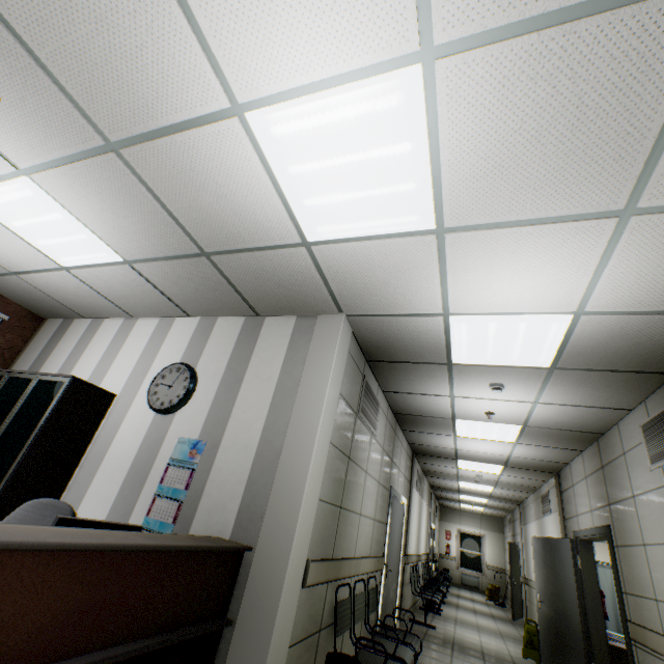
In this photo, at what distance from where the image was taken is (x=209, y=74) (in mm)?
1685

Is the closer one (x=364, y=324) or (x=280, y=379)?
(x=280, y=379)

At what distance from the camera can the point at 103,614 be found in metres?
1.51

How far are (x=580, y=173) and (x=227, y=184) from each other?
2.08 m

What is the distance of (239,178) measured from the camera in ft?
7.22

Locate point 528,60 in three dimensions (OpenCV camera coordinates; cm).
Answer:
(82, -114, 139)

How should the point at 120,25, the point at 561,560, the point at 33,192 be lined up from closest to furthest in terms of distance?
the point at 120,25
the point at 33,192
the point at 561,560

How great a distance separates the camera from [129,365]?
4035 mm

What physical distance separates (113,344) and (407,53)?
453 cm

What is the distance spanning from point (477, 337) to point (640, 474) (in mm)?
2603

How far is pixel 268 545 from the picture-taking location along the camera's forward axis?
245 centimetres

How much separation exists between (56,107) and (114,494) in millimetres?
3129

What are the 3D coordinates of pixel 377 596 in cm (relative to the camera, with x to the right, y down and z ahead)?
(62, 360, 453)

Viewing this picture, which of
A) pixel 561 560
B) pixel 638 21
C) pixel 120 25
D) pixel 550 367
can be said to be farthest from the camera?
pixel 561 560

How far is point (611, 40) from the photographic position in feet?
4.23

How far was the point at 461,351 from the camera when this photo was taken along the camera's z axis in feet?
11.6

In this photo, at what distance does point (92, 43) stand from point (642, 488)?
5978 mm

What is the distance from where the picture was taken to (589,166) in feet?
5.57

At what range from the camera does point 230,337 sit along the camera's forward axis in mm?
3744

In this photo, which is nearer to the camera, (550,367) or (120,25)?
(120,25)

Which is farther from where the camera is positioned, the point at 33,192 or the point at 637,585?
the point at 637,585

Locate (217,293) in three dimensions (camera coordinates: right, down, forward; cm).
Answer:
(-121, -41, 351)

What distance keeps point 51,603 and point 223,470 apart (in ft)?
5.27
